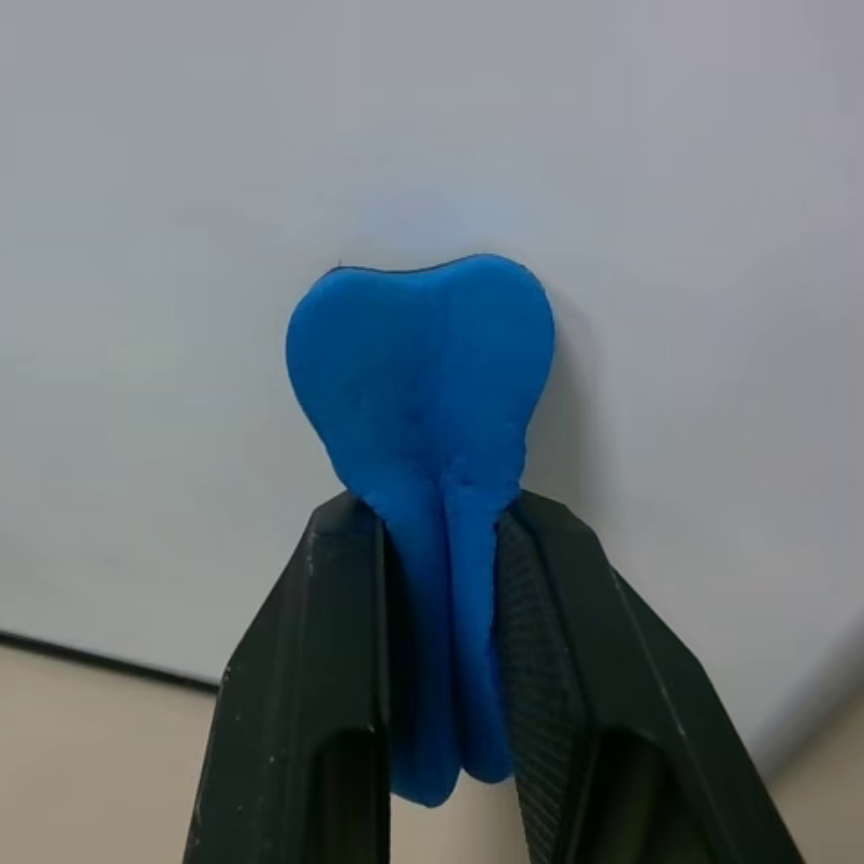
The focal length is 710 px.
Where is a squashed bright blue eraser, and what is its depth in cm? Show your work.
Location: (425, 387)
Edges: (414, 271), (458, 771)
Apparent size = √((458 - 414)² + (771 - 271)²) = 502 px
Actual size ≈ 6.3 cm
Depth = focal length · actual size / apparent size = 710 · 6.3 / 502 = 8.9 cm
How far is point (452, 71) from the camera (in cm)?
8.4
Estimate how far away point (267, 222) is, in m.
0.097
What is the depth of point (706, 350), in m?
0.094
